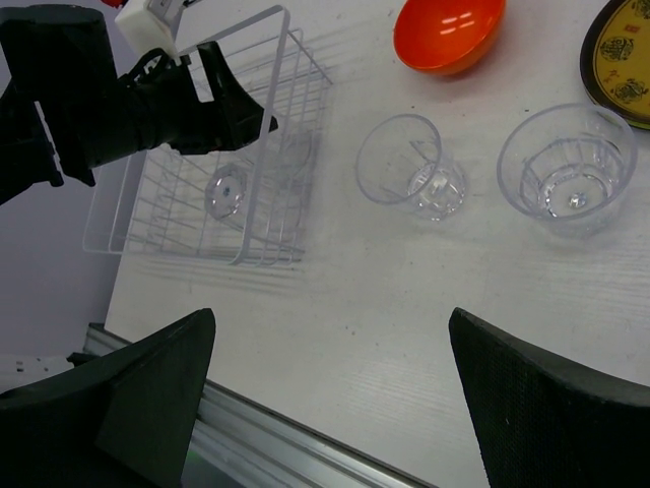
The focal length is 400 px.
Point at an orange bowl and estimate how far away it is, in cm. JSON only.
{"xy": [449, 34], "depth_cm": 41.7}
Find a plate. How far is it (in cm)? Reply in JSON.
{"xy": [622, 52], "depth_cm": 32.2}
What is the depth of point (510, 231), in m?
0.36
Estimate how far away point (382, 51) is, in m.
0.49
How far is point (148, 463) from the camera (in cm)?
9.5
